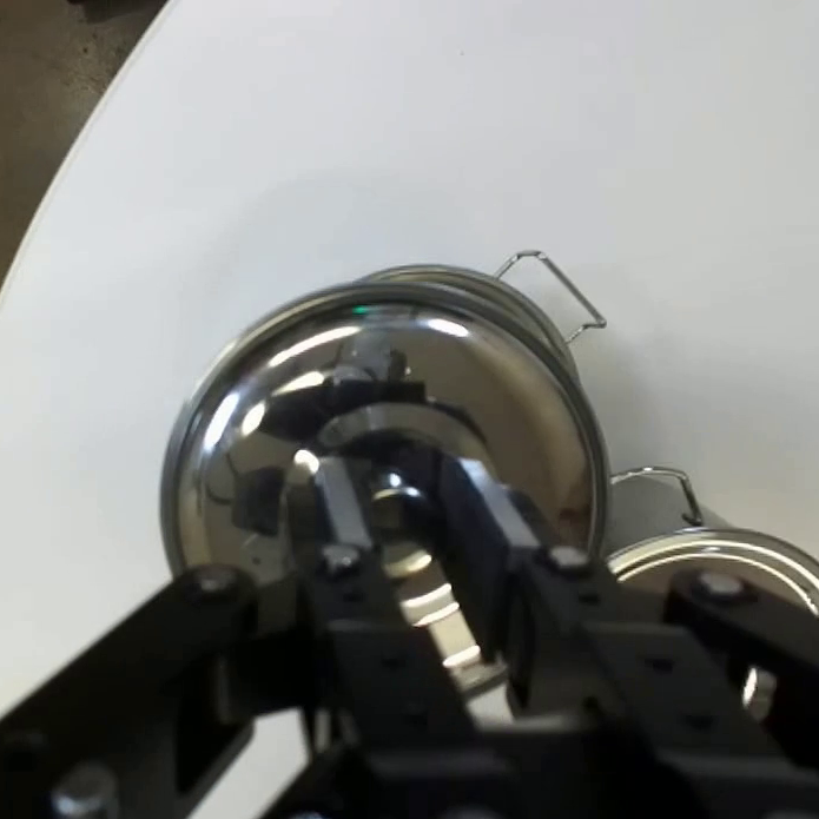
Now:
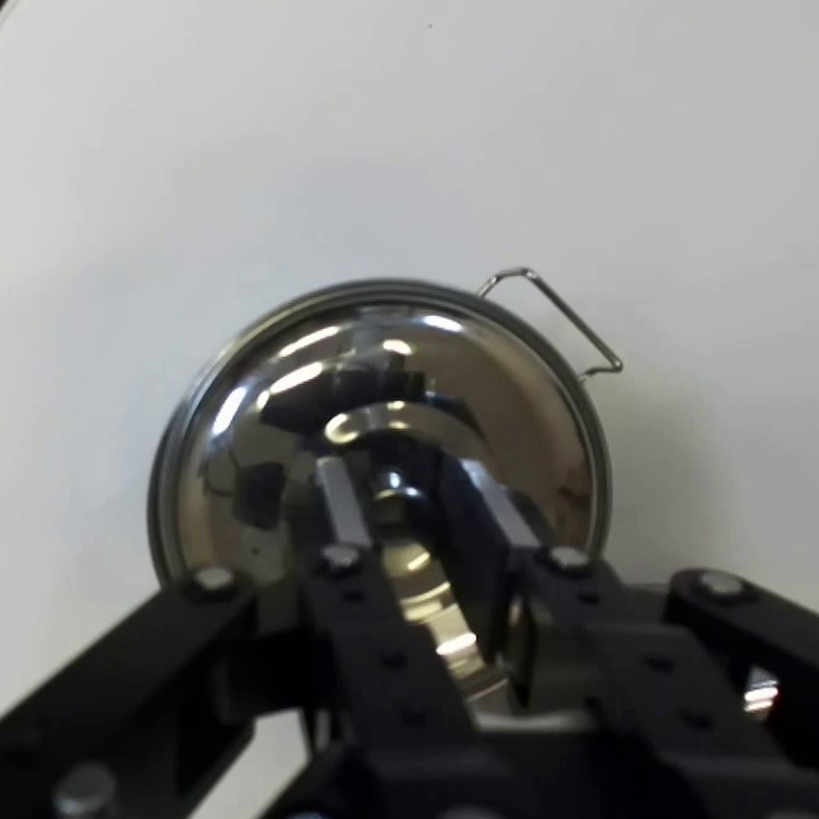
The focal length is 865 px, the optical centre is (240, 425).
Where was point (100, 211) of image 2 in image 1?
[214, 207]
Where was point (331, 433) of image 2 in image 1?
moved
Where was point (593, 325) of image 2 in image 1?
[588, 296]
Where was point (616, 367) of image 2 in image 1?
[601, 323]
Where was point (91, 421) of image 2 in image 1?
[204, 365]
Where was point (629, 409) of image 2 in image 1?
[615, 366]
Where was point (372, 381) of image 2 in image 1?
moved
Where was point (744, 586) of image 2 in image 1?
on the gripper
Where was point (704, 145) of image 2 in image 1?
[678, 156]
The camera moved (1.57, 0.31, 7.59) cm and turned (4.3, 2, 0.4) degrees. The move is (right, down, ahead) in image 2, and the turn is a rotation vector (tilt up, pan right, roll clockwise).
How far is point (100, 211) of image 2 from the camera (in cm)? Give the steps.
In image 1: (214, 207)
Lens distortion: small
Without the rotation = (214, 207) rotated by (-4.3, -2, -0.4) degrees = (183, 275)
Parallax in x = 183 - 100 = 83 px
Pixels from centre = 183 - 240 = -57 px
Depth = (focal length × move right - pixels from centre × move ahead) / parallax = (865 × 1.57 - (-57) × 7.59) / 83 = (1358.05 - (-432.63)) / 83 = 1790.68 / 83 = 21.6 cm
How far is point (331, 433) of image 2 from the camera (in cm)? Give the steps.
In image 1: it moved, so can't triangulate
Depth ≈ 17.6 cm
